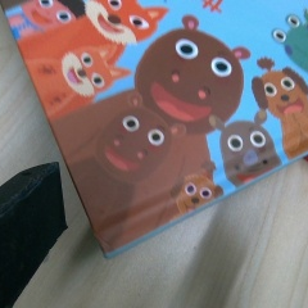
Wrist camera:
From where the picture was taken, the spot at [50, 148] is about 5.0 inches away.
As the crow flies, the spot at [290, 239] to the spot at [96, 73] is 4.5 inches.
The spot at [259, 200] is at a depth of 5.3 inches.
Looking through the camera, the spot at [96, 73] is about 3.8 inches away.
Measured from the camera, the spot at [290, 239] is 5.1 inches away.
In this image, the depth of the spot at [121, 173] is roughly 3.4 inches.
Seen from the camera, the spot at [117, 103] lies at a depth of 3.7 inches.
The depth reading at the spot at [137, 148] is 3.5 inches.
